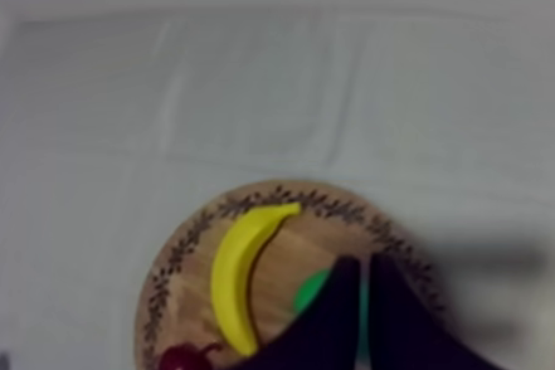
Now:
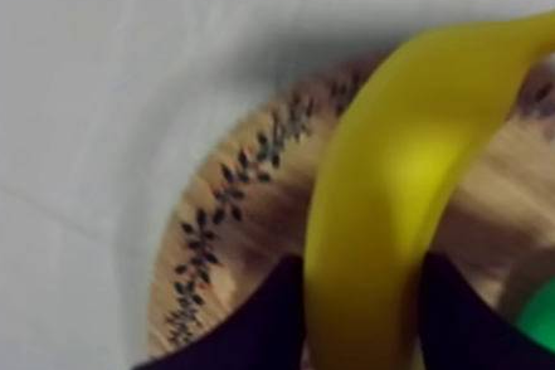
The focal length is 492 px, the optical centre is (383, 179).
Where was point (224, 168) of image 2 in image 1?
[173, 248]
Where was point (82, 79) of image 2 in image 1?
[104, 210]
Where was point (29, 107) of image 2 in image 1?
[74, 225]
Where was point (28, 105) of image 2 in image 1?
[73, 224]
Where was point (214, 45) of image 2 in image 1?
[169, 190]
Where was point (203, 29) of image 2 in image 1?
[164, 182]
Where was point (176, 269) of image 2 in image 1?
[150, 300]
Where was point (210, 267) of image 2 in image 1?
[166, 297]
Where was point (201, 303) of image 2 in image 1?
[161, 317]
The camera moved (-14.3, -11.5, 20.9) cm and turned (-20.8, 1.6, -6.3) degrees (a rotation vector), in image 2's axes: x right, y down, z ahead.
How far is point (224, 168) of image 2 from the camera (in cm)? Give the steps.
In image 1: (173, 248)
Lens distortion: too large to triangulate
Depth ≈ 23.5 cm
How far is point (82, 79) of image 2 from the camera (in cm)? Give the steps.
In image 1: (104, 210)
Lens distortion: too large to triangulate
Depth ≈ 25.2 cm
